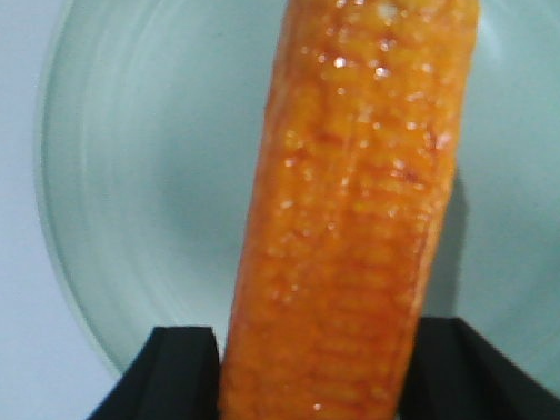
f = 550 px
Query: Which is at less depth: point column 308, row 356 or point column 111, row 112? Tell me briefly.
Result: Point column 308, row 356, I think.
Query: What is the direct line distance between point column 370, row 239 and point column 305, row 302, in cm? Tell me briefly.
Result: That's roughly 1.5 cm.
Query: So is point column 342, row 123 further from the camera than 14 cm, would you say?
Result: No
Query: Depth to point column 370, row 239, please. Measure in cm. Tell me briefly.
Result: It's 9.1 cm away.
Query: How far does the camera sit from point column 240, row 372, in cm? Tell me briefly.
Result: Point column 240, row 372 sits about 9.7 cm away.
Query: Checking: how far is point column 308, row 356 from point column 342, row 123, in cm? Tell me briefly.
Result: They're about 3.9 cm apart.
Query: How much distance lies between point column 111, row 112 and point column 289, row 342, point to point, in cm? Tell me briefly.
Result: Around 12.5 cm.
